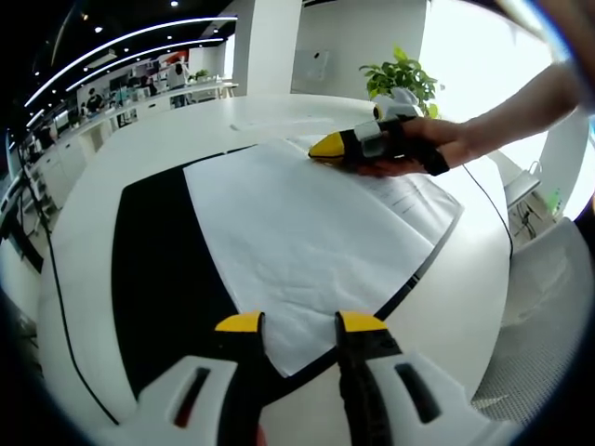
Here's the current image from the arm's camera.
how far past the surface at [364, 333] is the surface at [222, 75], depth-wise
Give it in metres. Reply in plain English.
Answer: Looks like 4.069 meters.
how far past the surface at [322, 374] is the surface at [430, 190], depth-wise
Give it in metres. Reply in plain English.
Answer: Looks like 0.166 meters.
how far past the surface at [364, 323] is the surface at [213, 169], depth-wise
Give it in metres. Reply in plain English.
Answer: Looks like 0.164 meters.
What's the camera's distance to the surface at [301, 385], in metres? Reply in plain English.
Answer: Depth: 0.091 meters.
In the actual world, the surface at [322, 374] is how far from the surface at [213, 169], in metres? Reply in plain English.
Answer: Best guess: 0.271 meters.
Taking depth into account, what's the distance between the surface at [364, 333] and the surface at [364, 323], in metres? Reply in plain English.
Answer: Looks like 0.009 meters.
